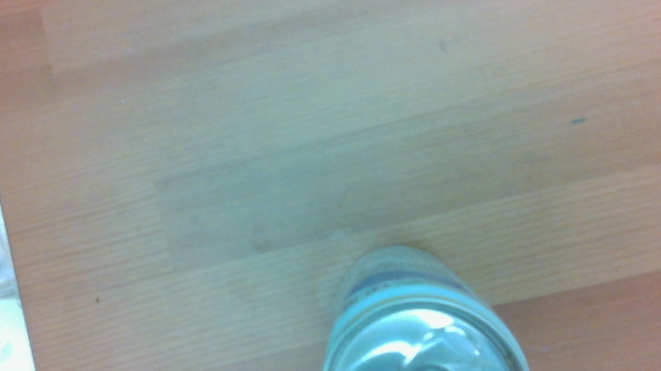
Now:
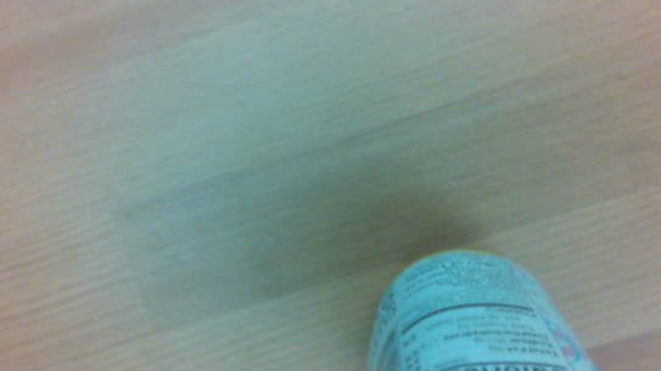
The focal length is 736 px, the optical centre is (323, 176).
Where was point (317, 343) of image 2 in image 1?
[293, 289]
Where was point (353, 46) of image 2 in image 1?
[334, 76]
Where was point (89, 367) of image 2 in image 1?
[124, 294]
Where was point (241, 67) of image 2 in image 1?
[255, 85]
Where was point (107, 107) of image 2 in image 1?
[159, 107]
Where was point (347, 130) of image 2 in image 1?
[326, 134]
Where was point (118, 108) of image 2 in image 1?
[167, 108]
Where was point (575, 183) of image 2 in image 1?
[487, 183]
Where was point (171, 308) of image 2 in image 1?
[188, 254]
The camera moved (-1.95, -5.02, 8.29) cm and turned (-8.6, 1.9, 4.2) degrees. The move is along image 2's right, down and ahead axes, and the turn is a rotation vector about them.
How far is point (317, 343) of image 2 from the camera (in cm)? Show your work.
Same point in image 1: (293, 289)
Lens distortion: small
Without the rotation = (293, 289) rotated by (8.6, -1.9, -4.2) degrees = (273, 181)
Disparity in y = 181 - 343 = -162 px
Pixels from centre = 181 - 176 = 5 px
Depth = (focal length · move down - pixels from centre · move ahead) / disparity = (736 · (-5.02) - 5 · 8.29) / (-162) = (-3694.72 - 41.45) / (-162) = -3736.17 / (-162) = 23.1 cm
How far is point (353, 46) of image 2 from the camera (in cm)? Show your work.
Same point in image 1: (334, 76)
Lens distortion: small
Without the rotation = (334, 76) rotated by (8.6, -1.9, -4.2) degrees = (298, -39)
Disparity in y = -39 - 46 = -85 px
Pixels from centre = -39 - 176 = -215 px
Depth = (focal length · move down - pixels from centre · move ahead) / disparity = (736 · (-5.02) - (-215) · 8.29) / (-85) = (-3694.72 - (-1782.35)) / (-85) = -1912.37 / (-85) = 22.5 cm
